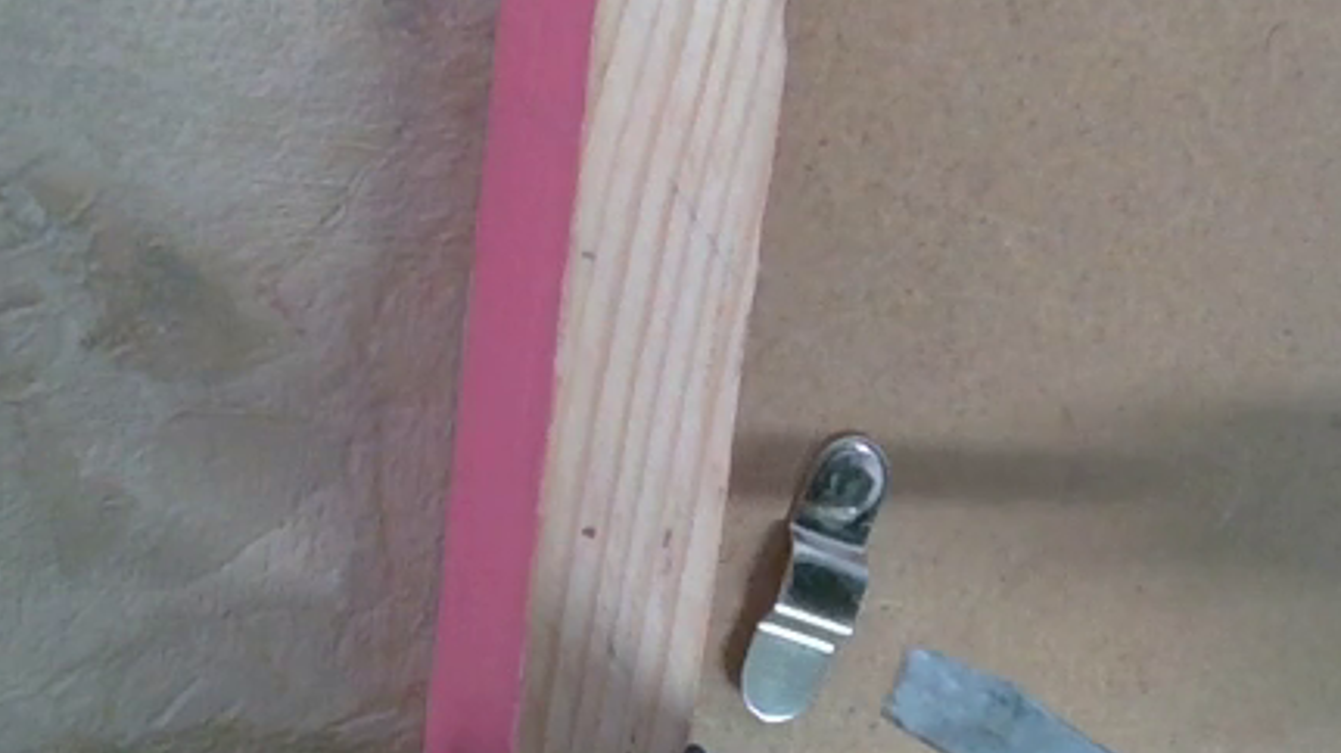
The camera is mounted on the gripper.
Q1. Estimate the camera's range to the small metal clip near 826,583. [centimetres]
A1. 9.9 centimetres

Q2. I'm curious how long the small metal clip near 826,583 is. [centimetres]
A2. 2.4 centimetres

